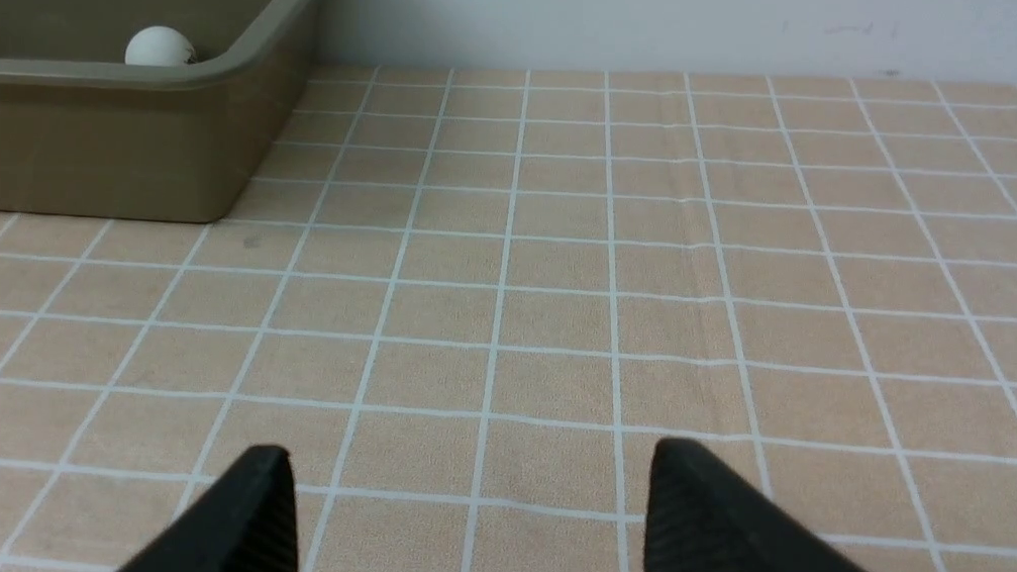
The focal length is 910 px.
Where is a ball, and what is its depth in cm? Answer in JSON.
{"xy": [159, 45], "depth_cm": 52.9}
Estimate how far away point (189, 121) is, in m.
0.388
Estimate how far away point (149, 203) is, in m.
0.431
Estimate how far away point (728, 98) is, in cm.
54.1
